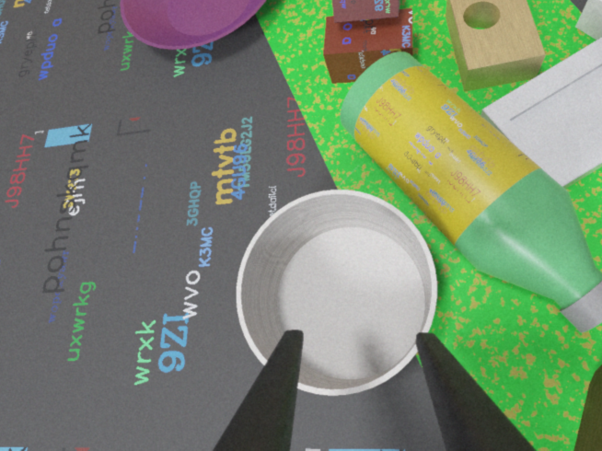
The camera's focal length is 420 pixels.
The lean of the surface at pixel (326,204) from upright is 1°.
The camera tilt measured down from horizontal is 67°.
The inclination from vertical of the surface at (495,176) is 89°.
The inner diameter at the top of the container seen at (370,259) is 97 mm.
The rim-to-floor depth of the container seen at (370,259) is 54 mm.
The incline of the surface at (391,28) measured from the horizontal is 0°.
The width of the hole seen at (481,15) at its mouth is 24 mm.
